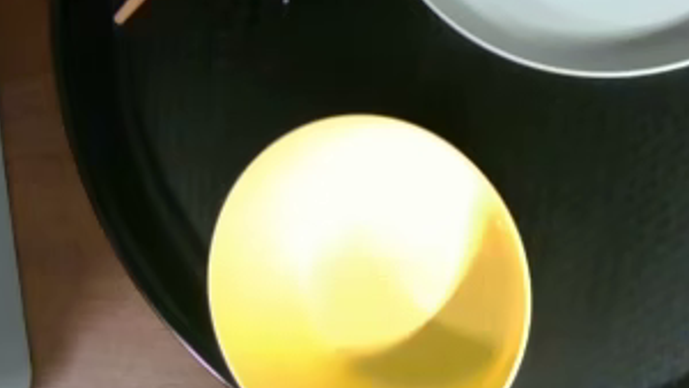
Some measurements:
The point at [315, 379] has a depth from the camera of 28 cm.
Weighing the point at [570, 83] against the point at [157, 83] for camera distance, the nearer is the point at [570, 83].
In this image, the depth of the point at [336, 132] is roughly 26 cm.
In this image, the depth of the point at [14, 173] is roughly 39 cm.
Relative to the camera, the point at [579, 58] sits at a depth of 26 cm.
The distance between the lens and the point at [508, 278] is 26 cm.
